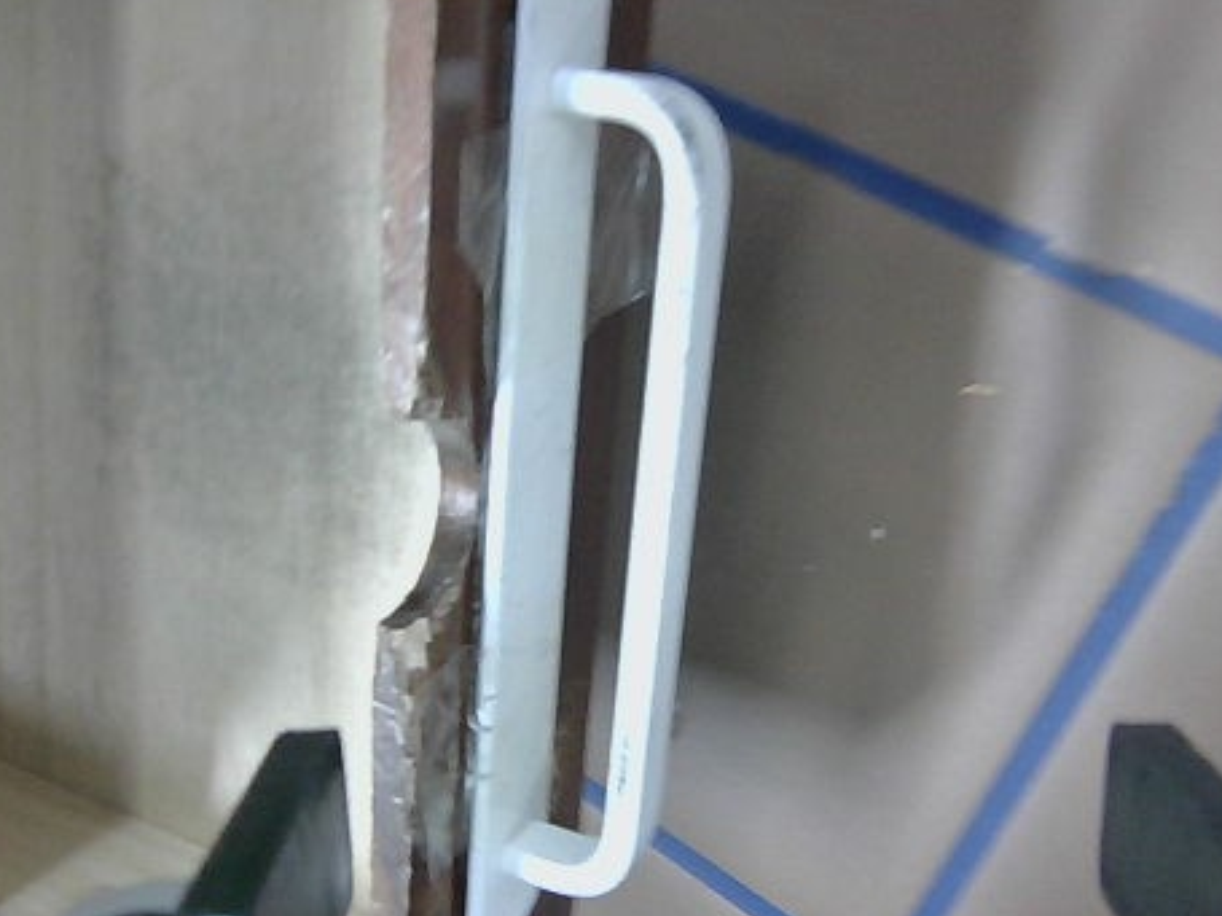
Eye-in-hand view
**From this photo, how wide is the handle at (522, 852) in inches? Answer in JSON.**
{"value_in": 1.5}

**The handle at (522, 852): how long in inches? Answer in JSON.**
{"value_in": 6.5}

